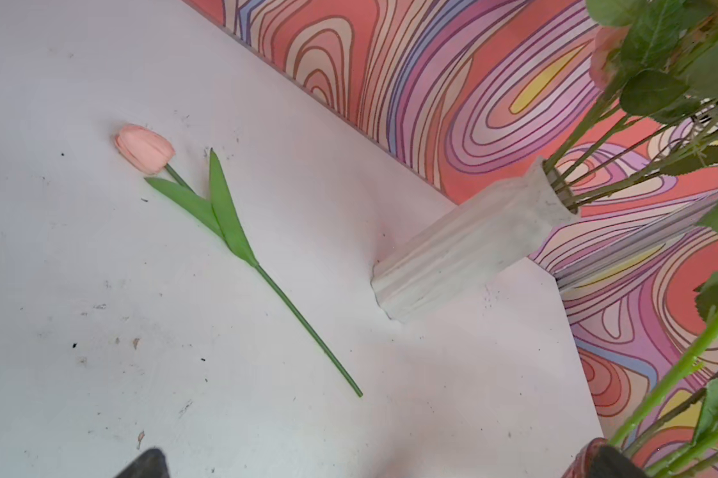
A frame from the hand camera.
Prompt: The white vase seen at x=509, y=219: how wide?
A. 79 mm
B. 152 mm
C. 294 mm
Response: A

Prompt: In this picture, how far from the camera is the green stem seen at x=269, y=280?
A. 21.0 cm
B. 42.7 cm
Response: B

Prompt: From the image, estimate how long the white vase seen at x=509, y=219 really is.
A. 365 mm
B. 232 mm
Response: B

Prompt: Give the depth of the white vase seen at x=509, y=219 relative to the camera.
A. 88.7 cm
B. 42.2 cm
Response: B

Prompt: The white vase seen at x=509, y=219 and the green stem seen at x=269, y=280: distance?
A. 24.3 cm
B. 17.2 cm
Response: A

